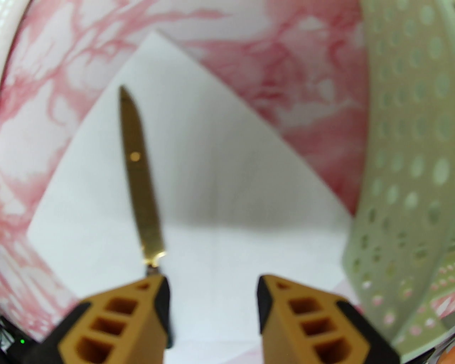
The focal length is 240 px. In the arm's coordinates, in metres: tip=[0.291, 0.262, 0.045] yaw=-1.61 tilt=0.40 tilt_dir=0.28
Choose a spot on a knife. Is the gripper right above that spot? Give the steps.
Knife: at (138, 170)
Spot straight below the gripper: (227, 248)
Error right in the image ≈ -0.051 m
Error up in the image ≈ 0.045 m
Image right, in the arm's axes = (cos(yaw), sin(yaw)) = (cos(-1.61), sin(-1.61)) = (-0.039, -0.999)
Image up, in the arm's axes = (-sin(yaw), cos(yaw)) = (0.999, -0.039)
Move = error right * image right + error up * image up = -0.051 * (-0.039, -0.999) + 0.045 * (0.999, -0.039) = (0.047, 0.049) m
Target = tip + move = (0.291, 0.262) + (0.047, 0.049) = (0.338, 0.311) m
Distance to move = sqrt(0.047^2 + 0.049^2) = 0.068 m
Lined up (within 0.02 m)? 0.068 >= 0.02, so no
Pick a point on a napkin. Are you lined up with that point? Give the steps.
Napkin: at (220, 178)
Spot straight below the gripper: (227, 248)
Error right in the image ≈ -0.005 m
Error up in the image ≈ 0.041 m
Image right, in the arm's axes = (cos(yaw), sin(yaw)) = (cos(-1.61), sin(-1.61)) = (-0.039, -0.999)
Image up, in the arm's axes = (-sin(yaw), cos(yaw)) = (0.999, -0.039)
Move = error right * image right + error up * image up = -0.005 * (-0.039, -0.999) + 0.041 * (0.999, -0.039) = (0.041, 0.003) m
Target = tip + move = (0.291, 0.262) + (0.041, 0.003) = (0.332, 0.265) m
Distance to move = sqrt(0.041^2 + 0.003^2) = 0.041 m
Lined up (within 0.02 m)? 0.041 >= 0.02, so no
